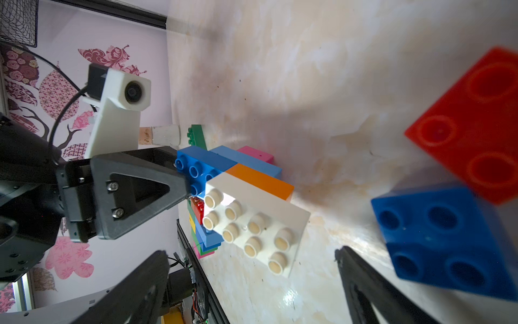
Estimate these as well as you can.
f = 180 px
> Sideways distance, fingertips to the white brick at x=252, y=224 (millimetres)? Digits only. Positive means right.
-1
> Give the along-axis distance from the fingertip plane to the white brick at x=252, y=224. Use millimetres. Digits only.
13
